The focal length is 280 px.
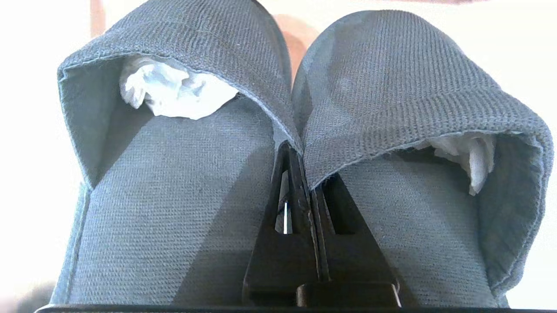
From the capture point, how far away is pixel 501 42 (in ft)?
1.10

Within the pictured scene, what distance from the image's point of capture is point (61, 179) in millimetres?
403

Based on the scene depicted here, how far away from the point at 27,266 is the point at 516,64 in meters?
0.77

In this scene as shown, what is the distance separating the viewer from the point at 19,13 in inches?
13.60

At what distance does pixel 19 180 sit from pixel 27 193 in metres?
0.02

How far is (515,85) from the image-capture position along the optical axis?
1.139ft

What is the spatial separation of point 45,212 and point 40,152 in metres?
0.09

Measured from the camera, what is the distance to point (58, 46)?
1.162 ft

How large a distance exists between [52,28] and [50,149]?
0.525 feet

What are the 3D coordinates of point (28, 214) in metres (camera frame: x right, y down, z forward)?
(-0.378, 0.082, 0.420)

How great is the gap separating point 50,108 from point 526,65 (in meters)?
0.62

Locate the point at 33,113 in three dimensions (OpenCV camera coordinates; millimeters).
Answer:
(-334, -63, 378)

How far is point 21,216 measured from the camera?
0.42 m

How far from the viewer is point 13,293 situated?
46.8 cm

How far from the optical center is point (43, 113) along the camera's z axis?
37.8 cm

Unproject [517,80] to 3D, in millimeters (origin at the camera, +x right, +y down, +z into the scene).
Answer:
(297, -99, 345)

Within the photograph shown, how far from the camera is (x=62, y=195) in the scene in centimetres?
41.0
